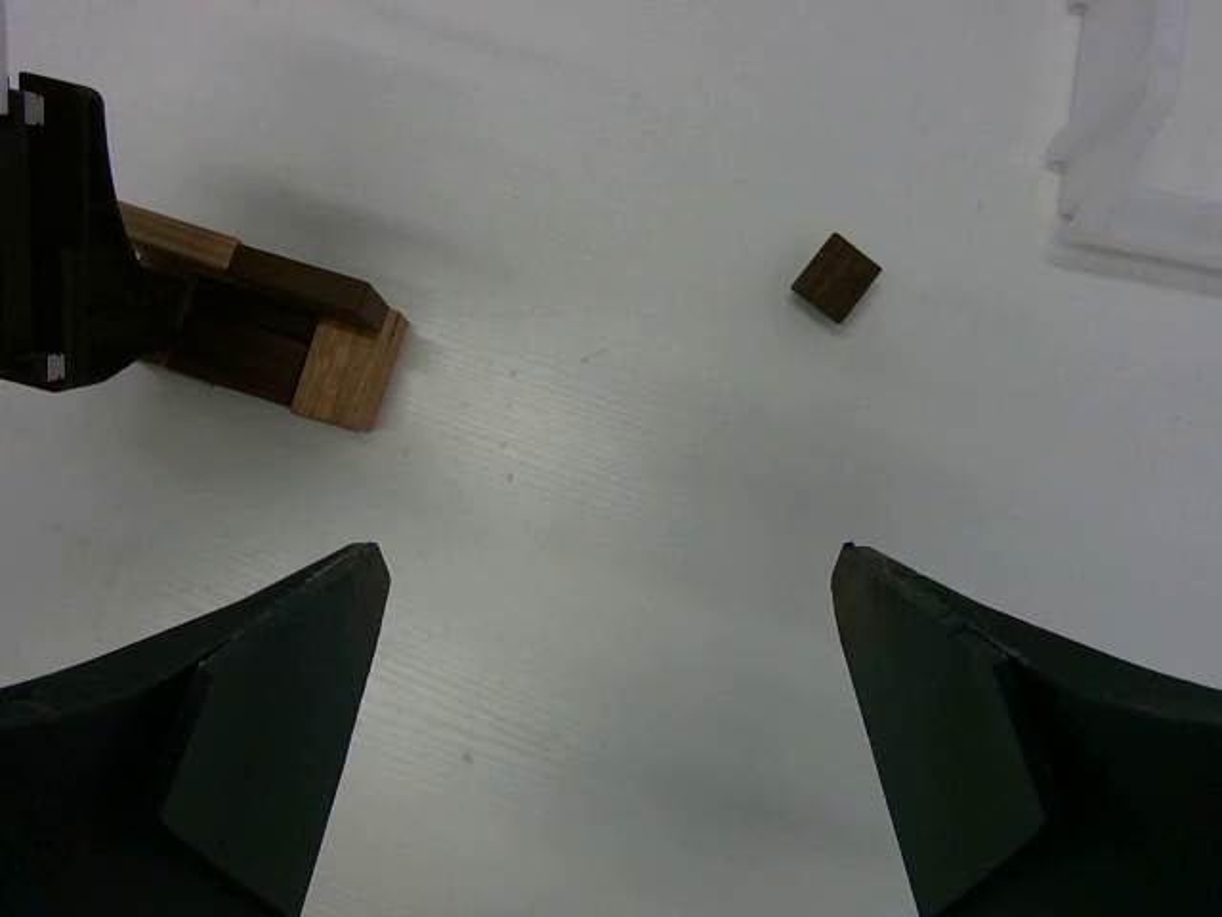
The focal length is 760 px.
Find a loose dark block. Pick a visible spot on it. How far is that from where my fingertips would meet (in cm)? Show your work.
Where the fingertips would meet: at (604, 560), depth ≈ 14.9 cm
Loose dark block: at (839, 279), depth ≈ 35.6 cm
Ahead = object depth − fingertip depth = 35.6 − 14.9 = 20.7 cm
Right of the fingertips ≈ 11.1 cm
Down from the fingertips ≈ -10.4 cm
Straight-line distance = √(ahead² + right² + down²) = √(20.7² + 11.1² + (-10.4)²) = 25.7 cm
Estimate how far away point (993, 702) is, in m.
0.085
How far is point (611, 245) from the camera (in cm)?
37.5
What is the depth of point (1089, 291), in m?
0.373
